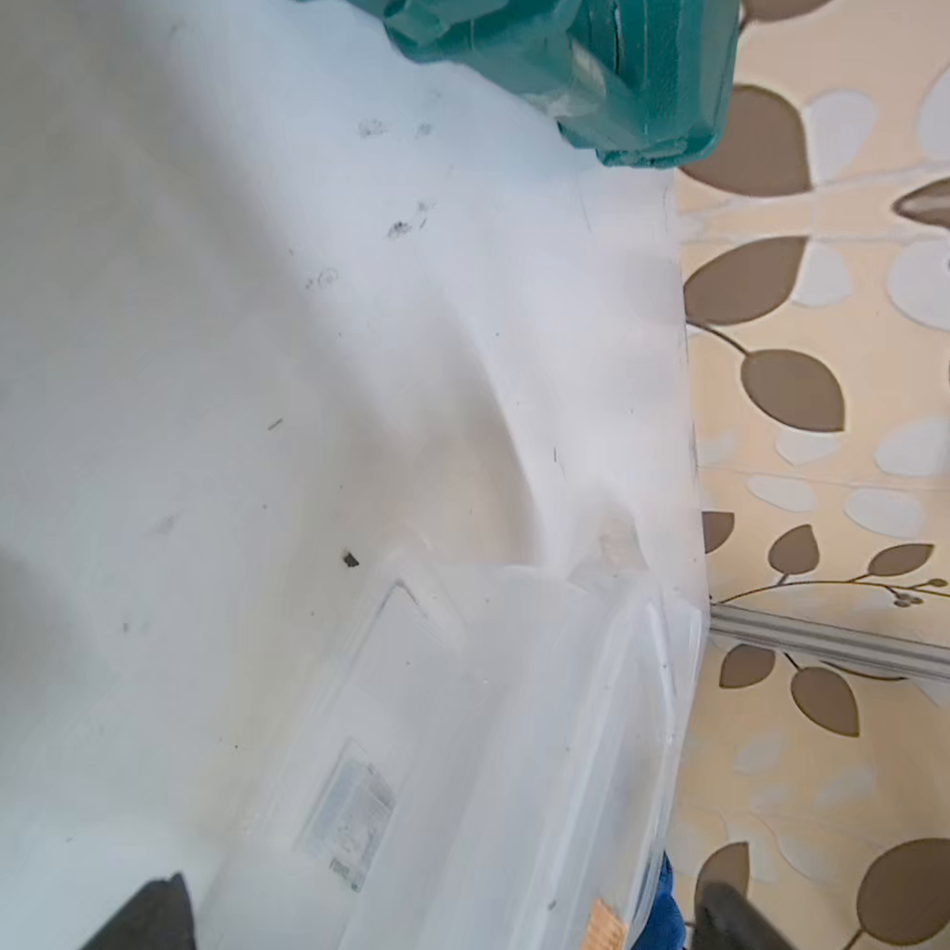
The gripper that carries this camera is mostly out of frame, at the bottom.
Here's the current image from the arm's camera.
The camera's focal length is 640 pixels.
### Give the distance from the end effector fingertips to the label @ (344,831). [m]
The label @ (344,831) is 0.118 m away.

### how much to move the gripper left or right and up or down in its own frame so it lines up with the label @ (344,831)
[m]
It's 0.031 m left and 0.078 m down in the gripper's frame.

